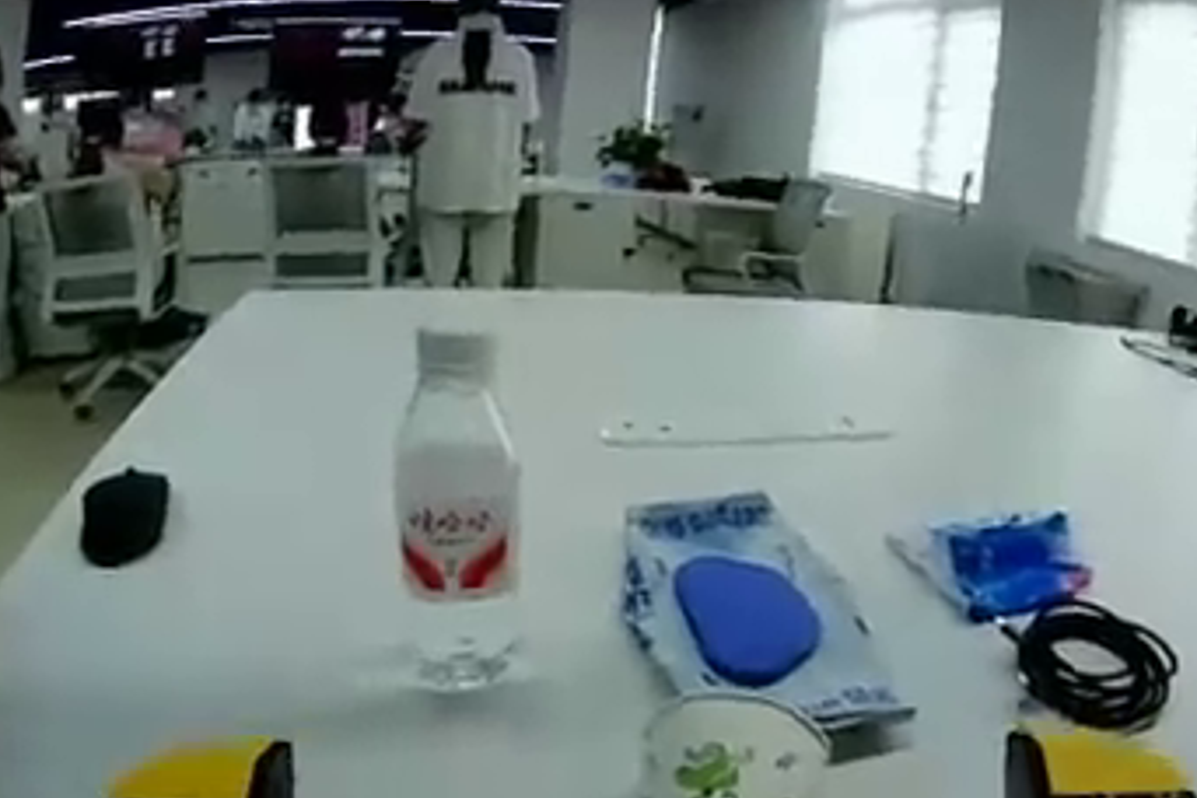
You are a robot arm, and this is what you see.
(1) If this were one lens of a stereo pair, which would show the smaller disparity between left and right images: the black mouse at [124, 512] or the cup?
Solution: the black mouse
(2) If the camera image were flipped horizontally, on which side of the cup would the black mouse appear, left or right?
Solution: right
(3) If paint floods the photo upward from the bottom, does the black mouse stay clear of it longer than the cup?
Solution: yes
(4) Someone told to hand over the left one of the black mouse and the cup, as seen in this photo, gives the black mouse. Was that wrong?
Solution: no
(5) Suppose a radar at the camera lens pinged once. Would the echo off the cup arrive after the echo off the black mouse?
Solution: no
